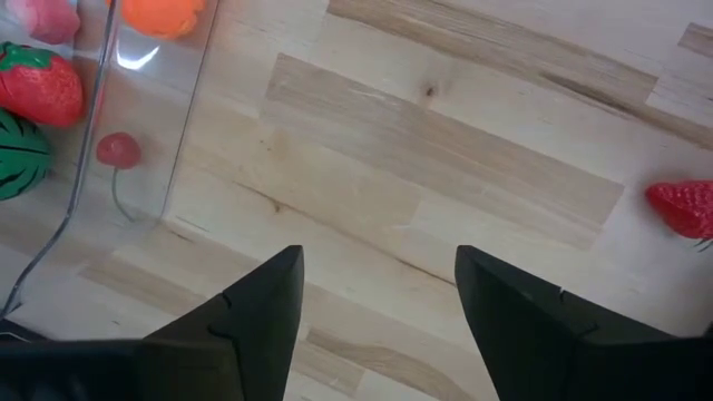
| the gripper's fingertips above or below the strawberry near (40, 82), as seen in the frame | below |
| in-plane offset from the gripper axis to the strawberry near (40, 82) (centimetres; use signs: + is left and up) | (19.0, 4.6) |
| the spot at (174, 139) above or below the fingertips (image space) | above |
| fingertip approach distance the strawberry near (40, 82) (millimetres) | 118 |
